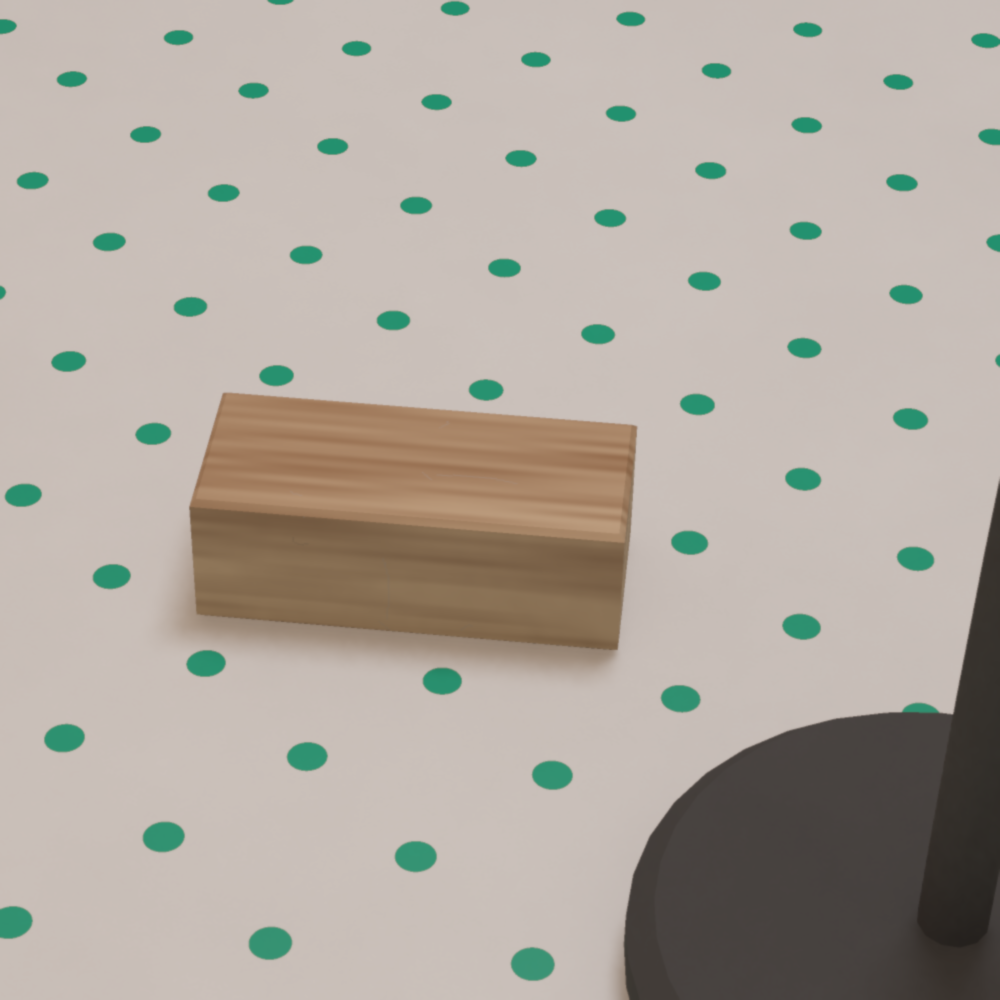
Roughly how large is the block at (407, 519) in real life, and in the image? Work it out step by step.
Real size ~ 9.0 cm
Edge pixels: (190, 502), (629, 537)
Apparent size = sqrt((629 - 190)**2 + (537 - 502)**2) = 440 px
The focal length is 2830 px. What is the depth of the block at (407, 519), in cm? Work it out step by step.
Depth = focal length * real size / apparent size = 2830 * 9.0 / 440 = 57.9 cm
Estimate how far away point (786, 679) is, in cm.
59.0
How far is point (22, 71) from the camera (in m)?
0.767
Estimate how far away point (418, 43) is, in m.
0.782
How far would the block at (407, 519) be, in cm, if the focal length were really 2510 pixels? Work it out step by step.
Depth = focal length * real size / apparent size = 2510 * 9.0 / 440 = 51.3 cm
